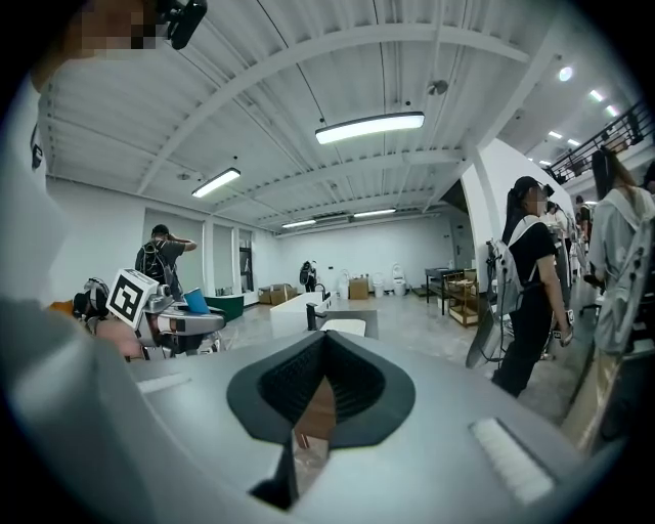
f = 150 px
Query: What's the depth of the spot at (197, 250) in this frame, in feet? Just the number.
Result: 10.9
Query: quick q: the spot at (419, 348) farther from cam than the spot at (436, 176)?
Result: no
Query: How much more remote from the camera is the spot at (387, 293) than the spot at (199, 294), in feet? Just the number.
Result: 16.0
